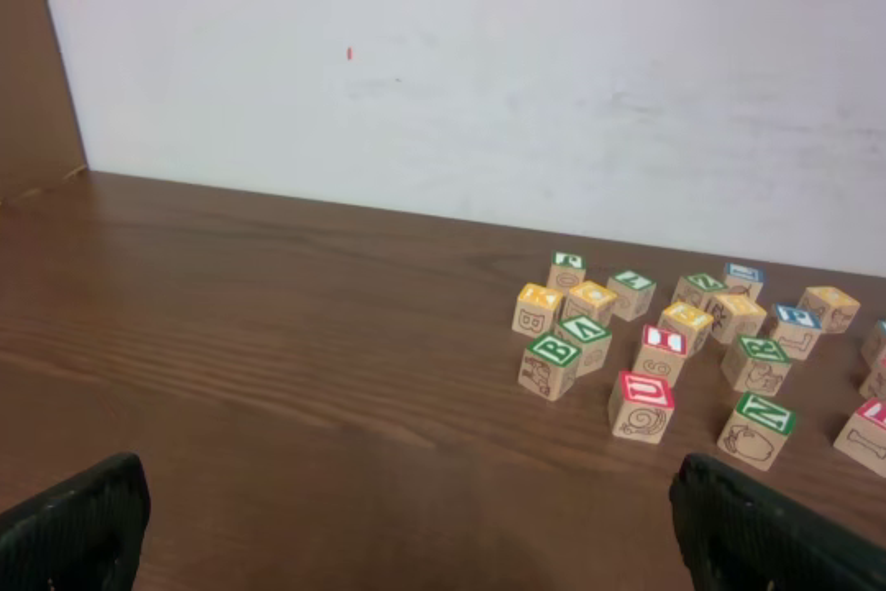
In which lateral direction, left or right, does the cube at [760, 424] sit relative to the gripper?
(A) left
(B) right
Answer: B
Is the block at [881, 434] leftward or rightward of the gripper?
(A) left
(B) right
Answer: B
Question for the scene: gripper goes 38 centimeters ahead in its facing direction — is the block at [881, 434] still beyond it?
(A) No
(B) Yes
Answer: A
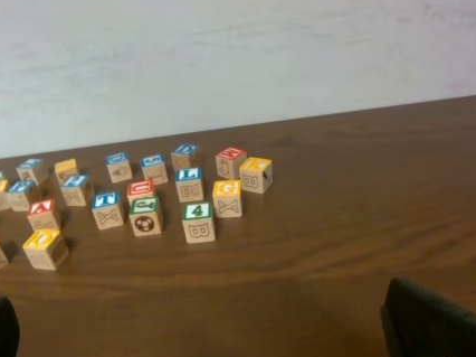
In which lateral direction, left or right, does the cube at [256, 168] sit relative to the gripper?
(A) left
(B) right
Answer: B
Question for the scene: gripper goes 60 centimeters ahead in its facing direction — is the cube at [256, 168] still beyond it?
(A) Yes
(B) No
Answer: B
